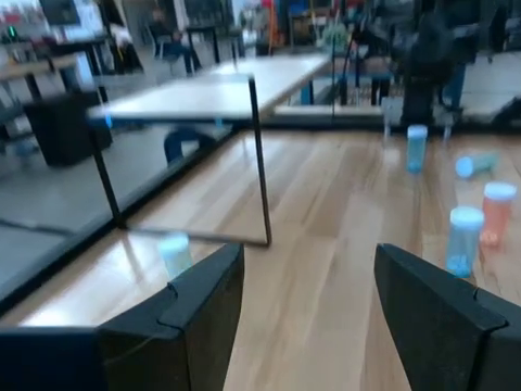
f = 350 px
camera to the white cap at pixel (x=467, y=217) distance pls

29.1cm

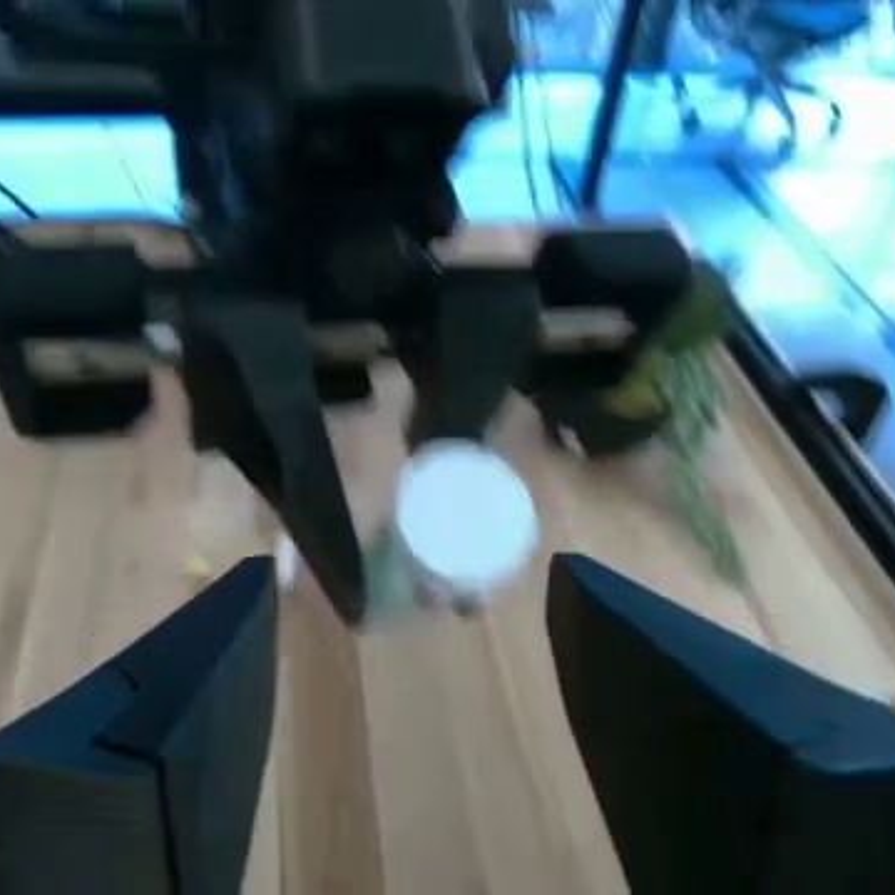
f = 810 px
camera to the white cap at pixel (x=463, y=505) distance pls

15.5cm

